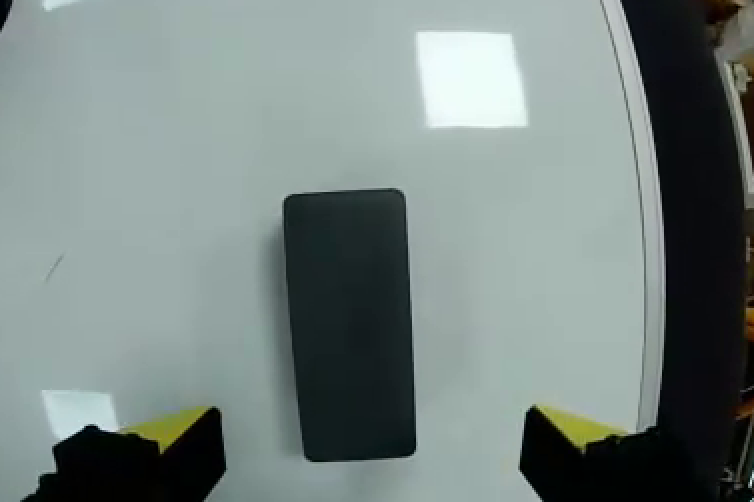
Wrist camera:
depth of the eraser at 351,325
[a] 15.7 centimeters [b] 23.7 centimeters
a
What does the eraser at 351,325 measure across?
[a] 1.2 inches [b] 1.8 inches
b
